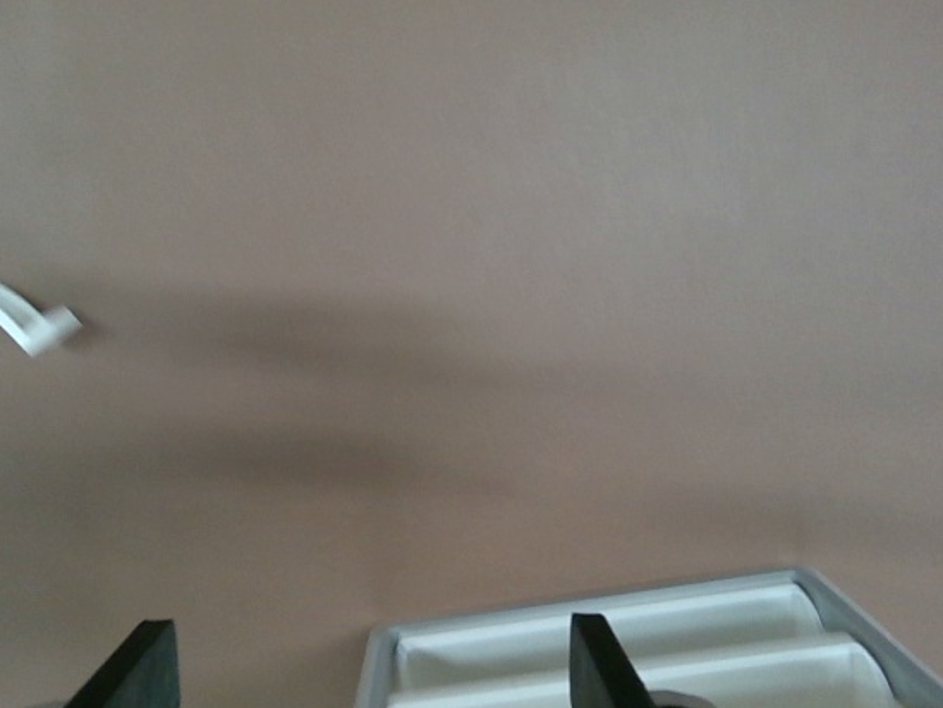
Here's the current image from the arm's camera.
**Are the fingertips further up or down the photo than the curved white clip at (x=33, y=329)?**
down

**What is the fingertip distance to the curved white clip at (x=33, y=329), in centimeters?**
31.8

